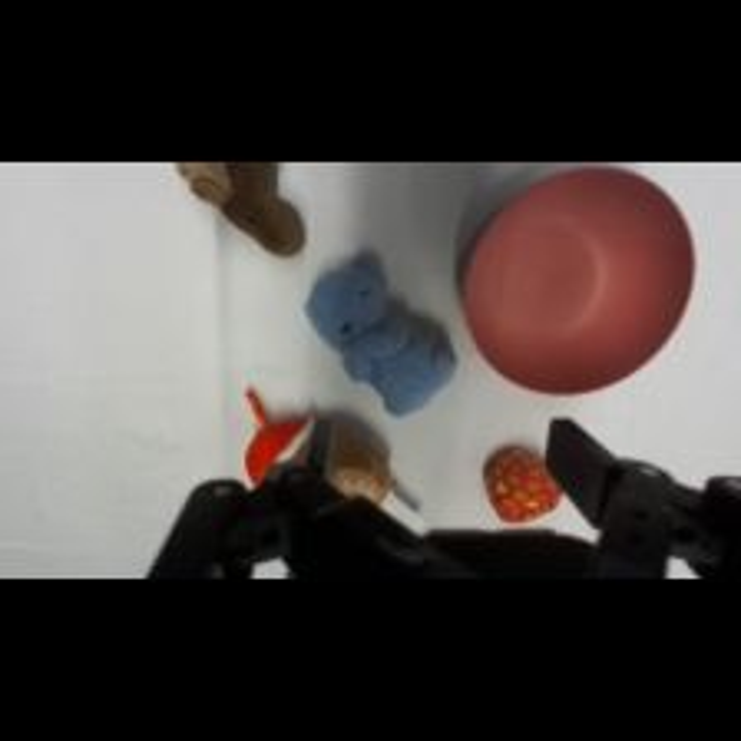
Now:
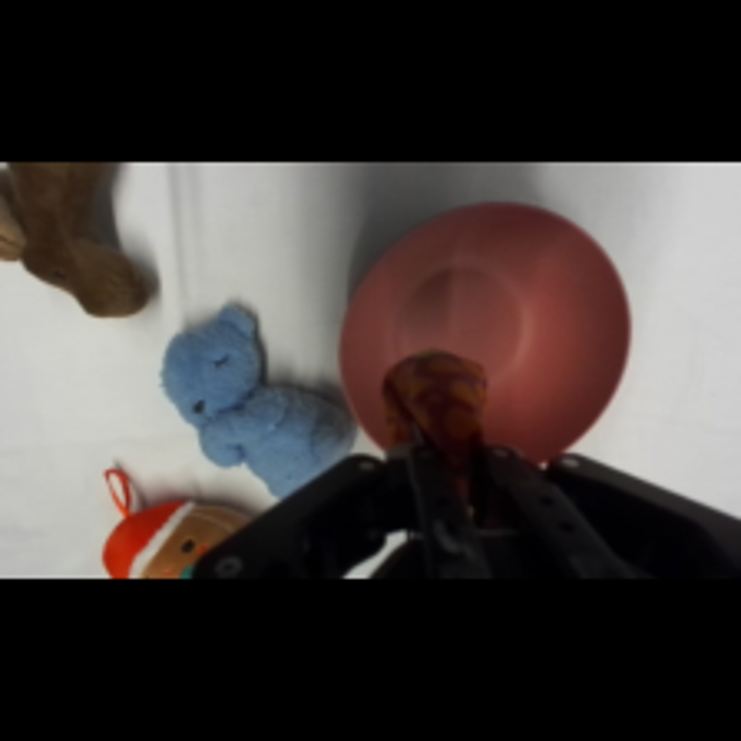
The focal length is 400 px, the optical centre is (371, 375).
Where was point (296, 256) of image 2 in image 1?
[418, 215]
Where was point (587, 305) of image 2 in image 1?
[658, 256]
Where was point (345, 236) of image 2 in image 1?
[460, 200]
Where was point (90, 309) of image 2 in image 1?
[270, 246]
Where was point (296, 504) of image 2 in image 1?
on the gripper
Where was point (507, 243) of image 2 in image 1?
[595, 206]
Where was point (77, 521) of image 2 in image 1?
[211, 436]
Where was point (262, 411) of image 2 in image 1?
[396, 333]
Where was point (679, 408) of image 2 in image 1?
[724, 355]
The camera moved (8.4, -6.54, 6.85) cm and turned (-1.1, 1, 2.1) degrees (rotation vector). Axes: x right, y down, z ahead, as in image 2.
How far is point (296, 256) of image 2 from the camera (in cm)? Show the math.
Same point in image 1: (418, 215)
Lens distortion: small
With the camera's turn undone = (418, 215) rotated by (1.1, -1, -2.1) degrees = (405, 205)
Disparity in x = 405 - 296 = 109 px
Pixels from centre = 405 - 371 = 34 px
Depth = (focal length * move right - pixels from centre * move ahead) / disparity = (400 * 8.4 - 34 * 6.85) / 109 = (3360 - 232.9) / 109 = 3127.1 / 109 = 28.7 cm
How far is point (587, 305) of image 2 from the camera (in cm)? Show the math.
Same point in image 1: (658, 256)
Lens distortion: small
With the camera's turn undone = (658, 256) rotated by (1.1, -1, -2.1) degrees = (645, 239)
Disparity in y = 239 - 305 = -66 px
Pixels from centre = 239 - 375 = -136 px
Depth = (focal length * move down - pixels from centre * move ahead) / disparity = (400 * (-6.54) - (-136) * 6.85) / (-66) = (-2616 - (-931.6)) / (-66) = -1684.4 / (-66) = 25.5 cm
